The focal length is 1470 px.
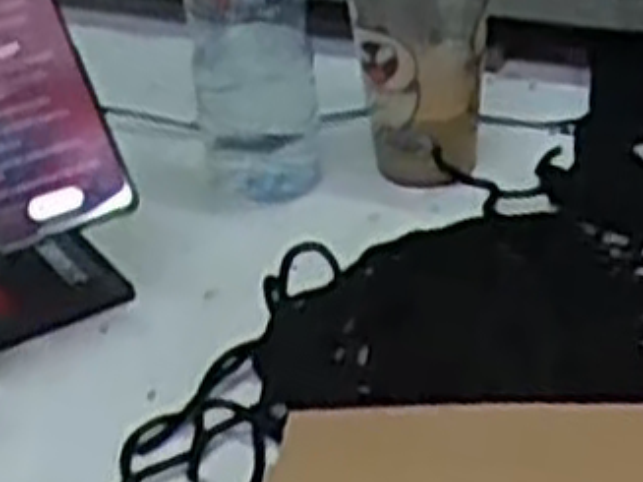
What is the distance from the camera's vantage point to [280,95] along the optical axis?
81.3 centimetres

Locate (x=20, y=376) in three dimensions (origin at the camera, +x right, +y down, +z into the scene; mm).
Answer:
(-140, 63, 698)

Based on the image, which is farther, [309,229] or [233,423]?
[309,229]

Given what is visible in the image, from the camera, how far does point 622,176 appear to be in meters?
0.78

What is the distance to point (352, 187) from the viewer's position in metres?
0.83

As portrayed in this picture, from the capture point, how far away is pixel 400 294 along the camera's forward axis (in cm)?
70.2

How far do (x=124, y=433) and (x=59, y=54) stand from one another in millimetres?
179

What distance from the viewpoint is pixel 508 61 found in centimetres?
93.4

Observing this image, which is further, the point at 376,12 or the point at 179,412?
the point at 376,12

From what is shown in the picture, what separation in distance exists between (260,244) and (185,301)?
0.05 m

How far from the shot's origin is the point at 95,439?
65.5 centimetres

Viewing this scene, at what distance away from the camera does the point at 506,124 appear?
86.6cm

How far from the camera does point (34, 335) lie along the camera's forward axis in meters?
0.73

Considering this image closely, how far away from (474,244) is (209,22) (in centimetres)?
19.1

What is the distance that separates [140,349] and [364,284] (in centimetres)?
11.1

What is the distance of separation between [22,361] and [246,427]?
130 mm

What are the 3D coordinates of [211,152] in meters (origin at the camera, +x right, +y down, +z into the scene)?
(-0.063, -0.051, 0.854)

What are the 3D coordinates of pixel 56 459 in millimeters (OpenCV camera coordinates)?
(-114, 94, 643)

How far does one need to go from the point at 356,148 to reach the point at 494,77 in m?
0.11

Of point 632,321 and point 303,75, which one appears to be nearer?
point 632,321

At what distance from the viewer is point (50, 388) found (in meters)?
0.69
